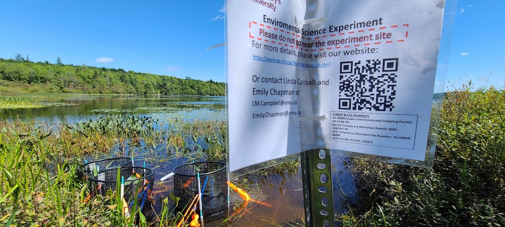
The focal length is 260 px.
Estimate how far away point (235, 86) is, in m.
0.829
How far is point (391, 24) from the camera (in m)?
0.857
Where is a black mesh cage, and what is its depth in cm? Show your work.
Pixel: (131, 184)
Edges: (89, 180), (152, 188)
Size in pixels = √((152 - 89)² + (188 - 180)²) = 64 px
Real size ≈ 48.7 cm
Depth = focal length × real size / size in pixels = 260 × 48.7 / 64 = 197.8 cm
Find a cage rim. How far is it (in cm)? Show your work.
Pixel: (124, 179)
Edges: (89, 178), (153, 171)
Size in pixels = √((153 - 89)² + (178 - 171)²) = 64 px
Real size ≈ 49.3 cm
Depth = focal length × real size / size in pixels = 260 × 49.3 / 64 = 200.3 cm
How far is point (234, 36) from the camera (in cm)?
82.0
